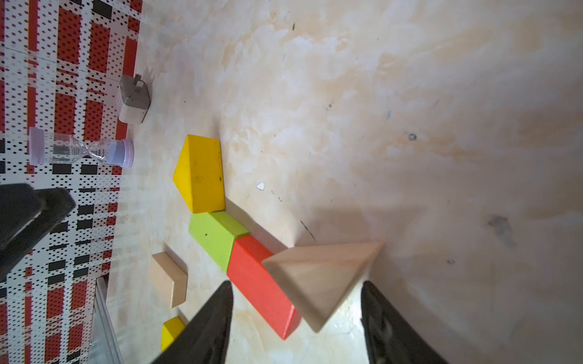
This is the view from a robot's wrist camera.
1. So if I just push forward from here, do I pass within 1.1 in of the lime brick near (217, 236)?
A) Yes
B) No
B
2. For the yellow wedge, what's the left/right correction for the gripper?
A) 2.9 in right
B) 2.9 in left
B
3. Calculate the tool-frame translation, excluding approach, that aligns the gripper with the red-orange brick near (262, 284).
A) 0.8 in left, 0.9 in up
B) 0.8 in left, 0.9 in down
B
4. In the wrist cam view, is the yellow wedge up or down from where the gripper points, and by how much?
0.8 in up
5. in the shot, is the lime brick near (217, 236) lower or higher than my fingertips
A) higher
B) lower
A
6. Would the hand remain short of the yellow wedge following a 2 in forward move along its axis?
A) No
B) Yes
B
